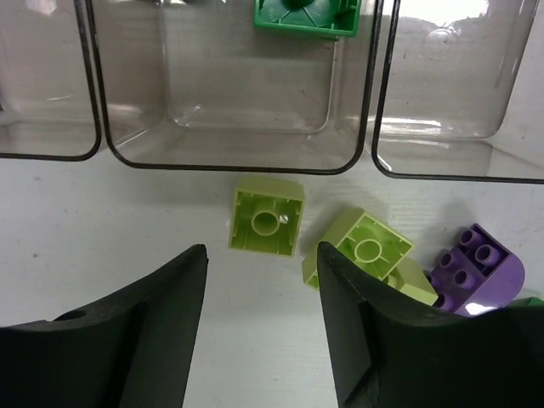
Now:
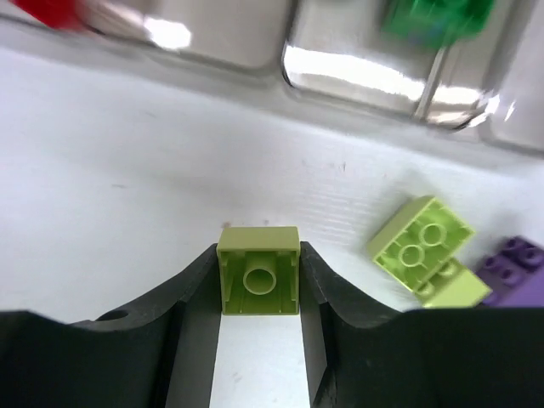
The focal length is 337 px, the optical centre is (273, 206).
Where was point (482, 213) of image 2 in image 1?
[429, 209]
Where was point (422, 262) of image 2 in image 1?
hidden
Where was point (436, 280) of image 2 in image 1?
hidden
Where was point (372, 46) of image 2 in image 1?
[256, 51]
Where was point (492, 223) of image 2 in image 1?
[443, 217]
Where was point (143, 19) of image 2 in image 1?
out of view
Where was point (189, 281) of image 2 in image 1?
on the gripper
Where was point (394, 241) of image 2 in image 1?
hidden
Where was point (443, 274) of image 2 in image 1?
hidden
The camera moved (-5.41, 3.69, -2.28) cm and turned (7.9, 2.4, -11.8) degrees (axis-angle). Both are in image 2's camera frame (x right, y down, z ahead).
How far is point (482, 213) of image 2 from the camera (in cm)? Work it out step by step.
Same point in image 1: (429, 209)
Lens distortion: small
Corrected for the turn = (429, 209) rotated by (-7.9, -2.4, 11.8) degrees = (406, 286)
Disparity in x = 406 − 482 = -76 px
Pixels from centre = 406 − 273 = 133 px
Depth = (focal length × move right − pixels from centre × move ahead) ÷ disparity = (337 × (-5.41) − 133 × (-2.28)) ÷ (-76) = (-1823.17 − (-303.24)) ÷ (-76) = -1519.93 ÷ (-76) = 20.0 cm
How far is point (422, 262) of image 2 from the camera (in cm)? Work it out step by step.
Same point in image 1: hidden, so can't triangulate
Depth ≈ 18.4 cm
